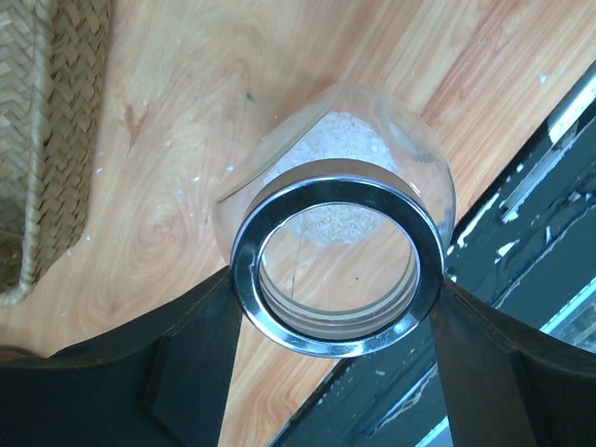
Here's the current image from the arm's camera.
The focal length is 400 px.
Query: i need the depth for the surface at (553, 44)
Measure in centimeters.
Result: 20.7
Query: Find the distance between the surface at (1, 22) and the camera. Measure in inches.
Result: 8.1
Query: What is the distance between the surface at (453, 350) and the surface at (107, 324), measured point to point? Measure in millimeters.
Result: 268
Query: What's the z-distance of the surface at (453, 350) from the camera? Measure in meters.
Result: 0.104
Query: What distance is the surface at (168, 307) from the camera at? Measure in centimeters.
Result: 10.6
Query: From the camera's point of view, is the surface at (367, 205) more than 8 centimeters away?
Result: Yes.
